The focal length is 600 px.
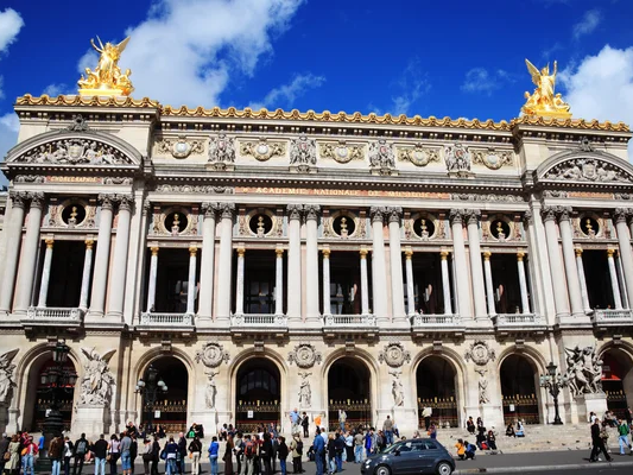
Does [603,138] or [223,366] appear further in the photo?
[603,138]

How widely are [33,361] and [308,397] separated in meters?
15.9

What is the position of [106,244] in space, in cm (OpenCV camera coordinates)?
(-1288, 40, 3736)

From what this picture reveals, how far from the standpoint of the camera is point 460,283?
3986 cm

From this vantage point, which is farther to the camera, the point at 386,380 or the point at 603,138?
the point at 603,138

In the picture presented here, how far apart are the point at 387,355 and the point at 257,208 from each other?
12.8 m

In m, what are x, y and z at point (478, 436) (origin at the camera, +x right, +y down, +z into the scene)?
(8.21, 10.11, 30.54)

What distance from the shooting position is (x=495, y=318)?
128 feet

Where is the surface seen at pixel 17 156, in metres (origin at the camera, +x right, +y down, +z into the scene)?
(-18.54, -5.04, 37.90)

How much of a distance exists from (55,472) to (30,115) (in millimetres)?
26075

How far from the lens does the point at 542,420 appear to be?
3834 cm

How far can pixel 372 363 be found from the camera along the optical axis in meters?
37.5

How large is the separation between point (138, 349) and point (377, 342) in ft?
47.6

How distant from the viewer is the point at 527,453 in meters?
29.9

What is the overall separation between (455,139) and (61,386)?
30226 millimetres

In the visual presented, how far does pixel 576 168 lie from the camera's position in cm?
4222

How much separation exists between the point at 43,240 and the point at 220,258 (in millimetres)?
10869

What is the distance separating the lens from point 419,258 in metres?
43.9

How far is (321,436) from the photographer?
75.9 feet

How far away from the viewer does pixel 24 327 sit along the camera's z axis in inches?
1365
